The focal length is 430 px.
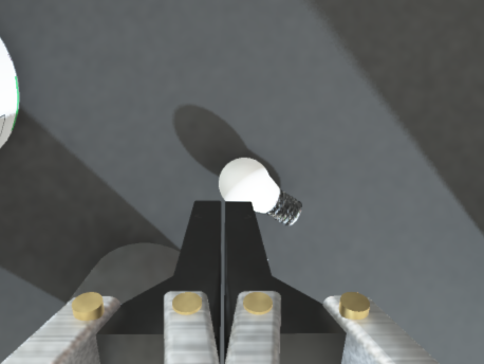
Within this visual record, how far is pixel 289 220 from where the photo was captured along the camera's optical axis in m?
0.172

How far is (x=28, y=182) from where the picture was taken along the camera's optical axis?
0.592 feet

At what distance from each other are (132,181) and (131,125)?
0.025 meters

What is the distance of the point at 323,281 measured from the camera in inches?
7.98

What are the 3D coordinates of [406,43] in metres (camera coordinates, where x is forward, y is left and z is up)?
(0.160, -0.062, 0.052)

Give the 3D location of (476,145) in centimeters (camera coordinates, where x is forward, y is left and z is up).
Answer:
(17.6, -9.7, 1.5)

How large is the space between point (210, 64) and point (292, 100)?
35 millimetres

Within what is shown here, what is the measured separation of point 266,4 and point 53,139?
0.099 metres

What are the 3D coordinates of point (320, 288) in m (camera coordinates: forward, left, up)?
(0.204, -0.037, -0.051)

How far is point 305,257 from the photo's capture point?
19.7 centimetres

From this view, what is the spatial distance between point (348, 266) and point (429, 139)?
0.223ft

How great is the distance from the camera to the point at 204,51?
6.29 inches

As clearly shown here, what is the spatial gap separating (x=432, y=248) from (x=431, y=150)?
0.157 feet

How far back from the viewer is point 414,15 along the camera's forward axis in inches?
6.13

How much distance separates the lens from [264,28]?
15.7 cm

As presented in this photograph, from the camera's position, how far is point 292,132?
17.3 cm

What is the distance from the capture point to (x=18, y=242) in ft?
0.631

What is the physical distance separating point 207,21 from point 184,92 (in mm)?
28
